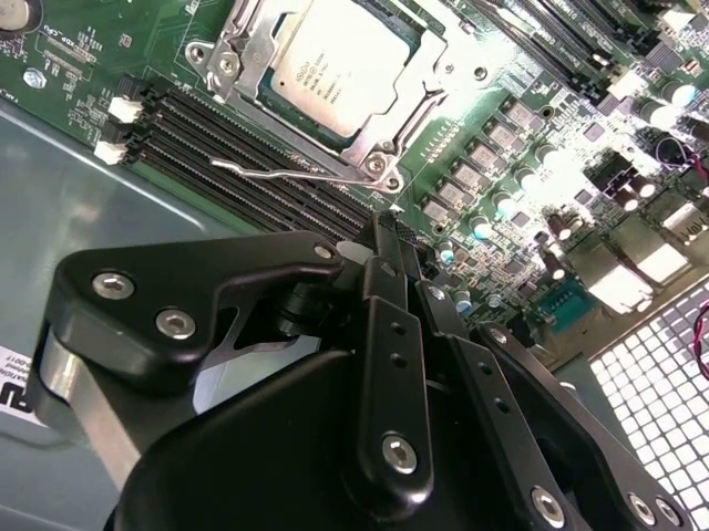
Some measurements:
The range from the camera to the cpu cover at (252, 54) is 0.161 m.
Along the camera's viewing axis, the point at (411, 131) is 0.176 m out.
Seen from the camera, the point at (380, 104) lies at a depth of 0.169 m.
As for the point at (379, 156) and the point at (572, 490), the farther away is the point at (379, 156).
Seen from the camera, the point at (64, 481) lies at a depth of 0.105 m.
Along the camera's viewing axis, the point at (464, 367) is 0.094 m out.
